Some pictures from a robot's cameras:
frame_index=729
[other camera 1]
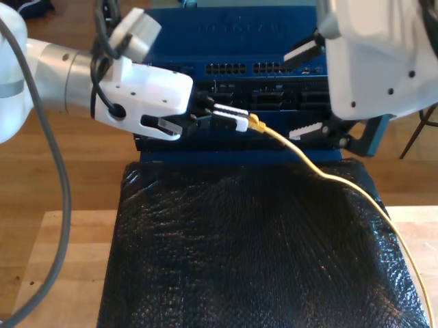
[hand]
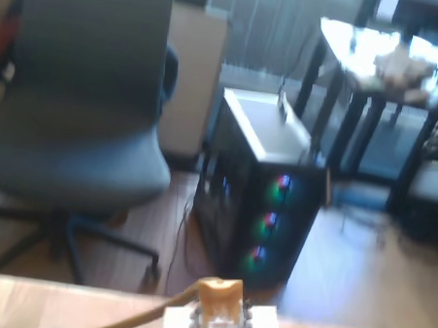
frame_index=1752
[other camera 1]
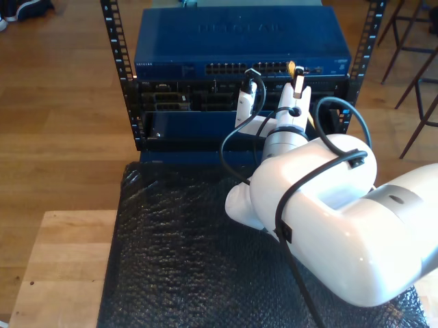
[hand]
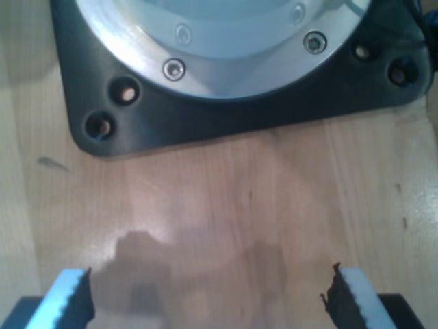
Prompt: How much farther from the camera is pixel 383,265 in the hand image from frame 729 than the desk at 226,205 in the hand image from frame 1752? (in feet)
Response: 7.0

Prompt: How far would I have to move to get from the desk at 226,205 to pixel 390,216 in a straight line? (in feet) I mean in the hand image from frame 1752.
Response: 0.2

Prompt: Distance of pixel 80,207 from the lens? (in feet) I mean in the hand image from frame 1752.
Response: 0.6

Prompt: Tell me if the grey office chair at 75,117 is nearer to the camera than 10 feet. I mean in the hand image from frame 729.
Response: yes

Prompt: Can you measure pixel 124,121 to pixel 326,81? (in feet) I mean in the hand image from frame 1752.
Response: 0.3

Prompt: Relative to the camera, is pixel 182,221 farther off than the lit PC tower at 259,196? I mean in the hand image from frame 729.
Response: yes

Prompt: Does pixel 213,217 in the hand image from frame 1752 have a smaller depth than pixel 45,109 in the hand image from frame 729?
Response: yes

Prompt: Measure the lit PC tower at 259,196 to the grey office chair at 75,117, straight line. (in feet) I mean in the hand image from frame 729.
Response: 1.8

